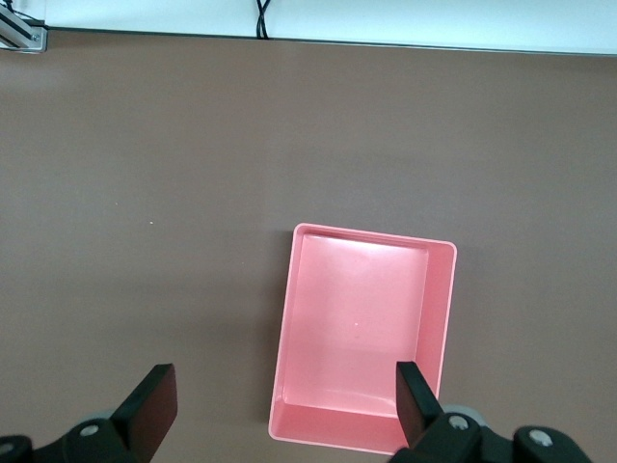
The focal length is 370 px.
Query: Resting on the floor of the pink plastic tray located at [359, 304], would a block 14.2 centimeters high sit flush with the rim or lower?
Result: no
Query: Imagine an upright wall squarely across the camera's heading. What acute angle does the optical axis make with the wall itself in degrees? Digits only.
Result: 2
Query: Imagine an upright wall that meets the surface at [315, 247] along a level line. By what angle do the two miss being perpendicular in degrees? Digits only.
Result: 0
